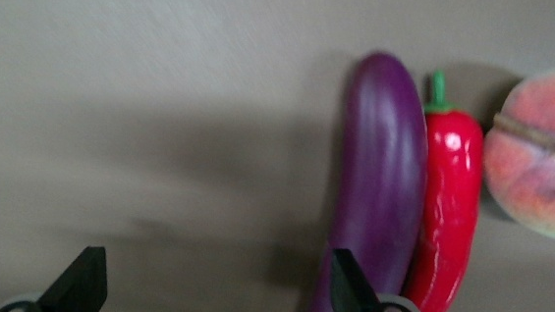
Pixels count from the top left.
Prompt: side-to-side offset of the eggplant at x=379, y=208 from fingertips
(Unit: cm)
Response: Probably 7.4 centimeters to the right.

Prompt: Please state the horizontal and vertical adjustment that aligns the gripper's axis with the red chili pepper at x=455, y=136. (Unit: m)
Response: It's 0.114 meters to the right and 0.048 meters up in the gripper's frame.

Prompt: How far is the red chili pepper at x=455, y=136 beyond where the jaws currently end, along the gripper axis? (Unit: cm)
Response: 2.5 centimeters or so.

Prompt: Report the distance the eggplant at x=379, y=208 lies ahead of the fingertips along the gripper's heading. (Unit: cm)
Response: Estimated 1.4 centimeters.

